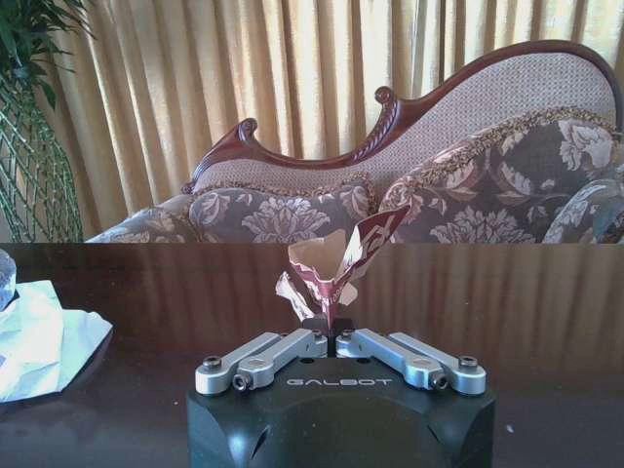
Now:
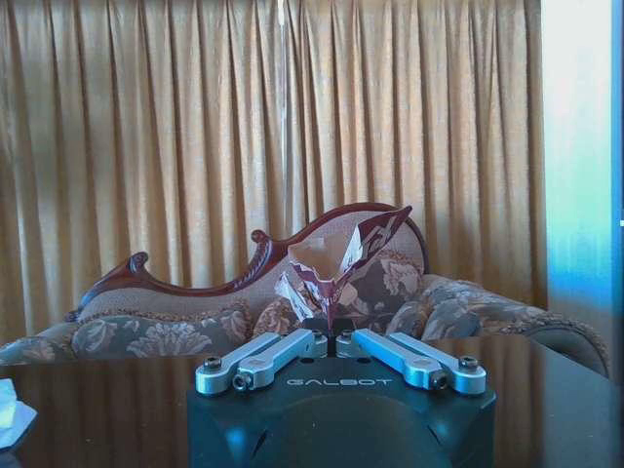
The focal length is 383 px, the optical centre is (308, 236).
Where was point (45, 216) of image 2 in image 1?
[153, 85]
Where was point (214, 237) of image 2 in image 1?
[328, 102]
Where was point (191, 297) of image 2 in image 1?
[305, 170]
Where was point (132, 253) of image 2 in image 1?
[239, 120]
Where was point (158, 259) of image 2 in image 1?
[268, 128]
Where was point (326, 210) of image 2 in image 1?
[467, 60]
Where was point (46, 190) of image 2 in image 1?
[150, 54]
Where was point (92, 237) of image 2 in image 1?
[199, 106]
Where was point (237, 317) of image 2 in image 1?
[359, 193]
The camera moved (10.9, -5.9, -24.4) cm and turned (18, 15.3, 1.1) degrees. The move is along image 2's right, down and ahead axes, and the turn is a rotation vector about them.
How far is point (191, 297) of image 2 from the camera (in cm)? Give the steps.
Match in image 1: (305, 170)
Lens distortion: small
With the camera's turn undone = (305, 170) rotated by (-18, -15.3, -1.1) degrees = (199, 293)
Disparity in x = 199 − 191 = 8 px, too small to triangulate
Depth by eye ≈ 174.3 cm
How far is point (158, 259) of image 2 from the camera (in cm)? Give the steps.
Match in image 1: (268, 128)
Lens distortion: small
With the camera's turn undone = (268, 128) rotated by (-18, -15.3, -1.1) degrees = (161, 251)
Disparity in y = 251 − 259 = -8 px, too small to triangulate
Depth by eye ≈ 229.2 cm
